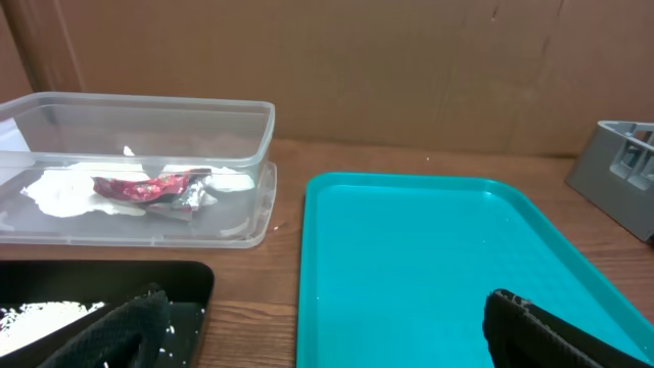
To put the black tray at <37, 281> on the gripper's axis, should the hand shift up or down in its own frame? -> Down.
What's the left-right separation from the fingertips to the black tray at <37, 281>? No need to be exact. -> 24 centimeters to the left.
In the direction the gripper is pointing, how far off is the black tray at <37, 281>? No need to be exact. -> 14 centimeters.
